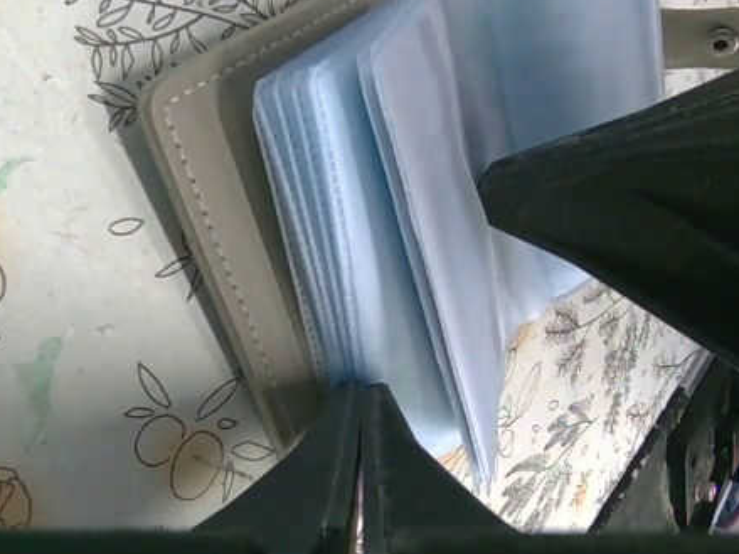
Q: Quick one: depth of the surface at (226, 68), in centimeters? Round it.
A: Approximately 12 centimeters.
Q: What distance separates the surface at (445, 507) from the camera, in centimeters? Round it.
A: About 8 centimeters.
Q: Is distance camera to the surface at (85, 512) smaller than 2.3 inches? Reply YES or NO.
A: NO
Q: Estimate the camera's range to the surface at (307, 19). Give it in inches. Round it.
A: Approximately 5 inches.
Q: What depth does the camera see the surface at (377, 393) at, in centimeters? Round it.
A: I'd say 13 centimeters.
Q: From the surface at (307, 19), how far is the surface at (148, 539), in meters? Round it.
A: Around 0.12 meters, point to point.
